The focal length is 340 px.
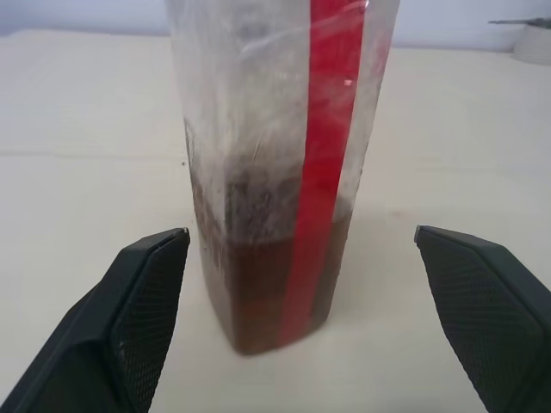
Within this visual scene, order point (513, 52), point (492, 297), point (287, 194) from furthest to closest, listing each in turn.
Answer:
point (513, 52) > point (287, 194) > point (492, 297)

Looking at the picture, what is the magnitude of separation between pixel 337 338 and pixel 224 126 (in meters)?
0.102

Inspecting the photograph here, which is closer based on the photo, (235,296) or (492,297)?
(492,297)

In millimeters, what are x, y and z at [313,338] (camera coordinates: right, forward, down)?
(16, 141, 55)

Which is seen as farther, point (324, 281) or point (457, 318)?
point (324, 281)

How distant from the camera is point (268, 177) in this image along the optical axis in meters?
0.089

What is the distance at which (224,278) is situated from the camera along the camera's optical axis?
113mm

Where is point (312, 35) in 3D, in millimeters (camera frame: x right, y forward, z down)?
(8, 73, -37)

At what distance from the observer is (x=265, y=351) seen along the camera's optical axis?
135mm

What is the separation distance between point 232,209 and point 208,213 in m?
0.021

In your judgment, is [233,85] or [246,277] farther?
[246,277]

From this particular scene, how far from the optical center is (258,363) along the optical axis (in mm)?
131

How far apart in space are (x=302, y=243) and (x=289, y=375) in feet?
0.188

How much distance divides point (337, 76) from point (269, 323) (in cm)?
9.1

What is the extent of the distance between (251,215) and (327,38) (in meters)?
0.048

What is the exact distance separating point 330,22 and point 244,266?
2.75 inches

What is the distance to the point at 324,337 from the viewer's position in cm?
14.0

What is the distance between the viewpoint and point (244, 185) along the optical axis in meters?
0.089

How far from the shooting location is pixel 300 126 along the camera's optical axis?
0.276ft

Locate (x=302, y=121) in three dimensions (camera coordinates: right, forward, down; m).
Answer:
(0.007, 0.084, -0.021)

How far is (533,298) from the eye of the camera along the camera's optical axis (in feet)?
0.202

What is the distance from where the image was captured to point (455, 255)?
81 mm

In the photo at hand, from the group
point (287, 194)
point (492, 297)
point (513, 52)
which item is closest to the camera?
point (492, 297)
